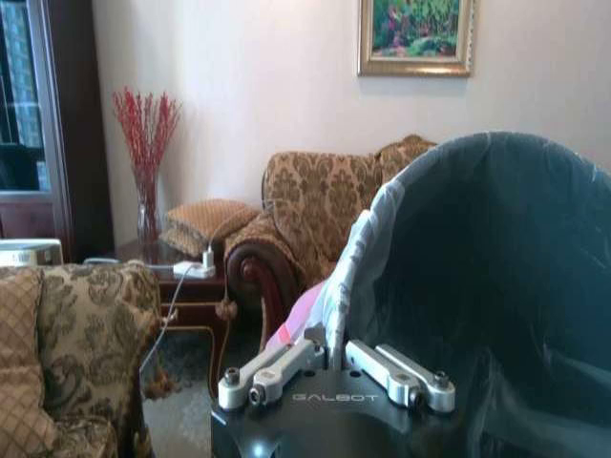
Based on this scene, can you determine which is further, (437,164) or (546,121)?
(546,121)

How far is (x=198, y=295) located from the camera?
136.5cm

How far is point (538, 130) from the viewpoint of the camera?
208.2 centimetres

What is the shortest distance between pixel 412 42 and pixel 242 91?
114.6cm

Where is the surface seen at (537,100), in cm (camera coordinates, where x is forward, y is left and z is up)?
(208.0, -153.3, 65.5)

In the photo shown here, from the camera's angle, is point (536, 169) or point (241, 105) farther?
point (241, 105)

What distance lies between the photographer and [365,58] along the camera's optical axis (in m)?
2.028

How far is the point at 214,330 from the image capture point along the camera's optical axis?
1.365 m

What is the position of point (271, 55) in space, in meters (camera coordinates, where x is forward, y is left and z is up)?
(2.020, 0.253, 0.855)

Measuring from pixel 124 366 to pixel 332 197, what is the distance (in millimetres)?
1263

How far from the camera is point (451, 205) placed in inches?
9.33

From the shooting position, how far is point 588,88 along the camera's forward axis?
2.070m

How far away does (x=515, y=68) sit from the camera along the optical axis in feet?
6.756

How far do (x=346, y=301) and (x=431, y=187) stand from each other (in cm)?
10.1

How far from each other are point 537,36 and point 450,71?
0.601 m

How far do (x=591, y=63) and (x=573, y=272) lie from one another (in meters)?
2.632

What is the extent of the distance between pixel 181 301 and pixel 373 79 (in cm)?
156.1

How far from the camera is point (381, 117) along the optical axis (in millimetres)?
2089

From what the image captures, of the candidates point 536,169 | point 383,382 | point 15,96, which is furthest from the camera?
point 15,96

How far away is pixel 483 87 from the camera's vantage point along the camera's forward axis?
6.806 feet

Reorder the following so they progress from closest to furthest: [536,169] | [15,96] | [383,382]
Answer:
[383,382]
[536,169]
[15,96]

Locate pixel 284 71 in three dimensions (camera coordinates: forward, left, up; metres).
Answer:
(2.036, 0.173, 0.786)

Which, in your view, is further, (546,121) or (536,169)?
(546,121)
